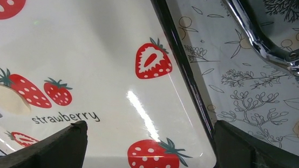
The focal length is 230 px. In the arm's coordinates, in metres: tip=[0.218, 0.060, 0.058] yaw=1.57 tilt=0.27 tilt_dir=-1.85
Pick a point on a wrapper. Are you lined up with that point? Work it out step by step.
Wrapper: pixel (7, 99)
Where the gripper would land: (168, 72)
Offset right in the image ≈ -0.197 m
Offset up in the image ≈ -0.085 m
Image right, in the arm's axes = (cos(yaw), sin(yaw)) = (cos(1.57), sin(1.57)) = (0.001, 1.000)
Image up, in the arm's axes = (-sin(yaw), cos(yaw)) = (-1.000, 0.001)
Move = offset right · image right + offset up · image up = -0.197 · (0.001, 1.000) + (-0.085) · (-1.000, 0.001) = (0.085, -0.197) m
Target = tip + move = (0.218, 0.060) + (0.085, -0.197) = (0.303, -0.137) m
Length of the move = √(0.085² + (-0.197)²) = 0.215 m
Lined up (within 0.02 m)? 0.215 ≥ 0.02, so no
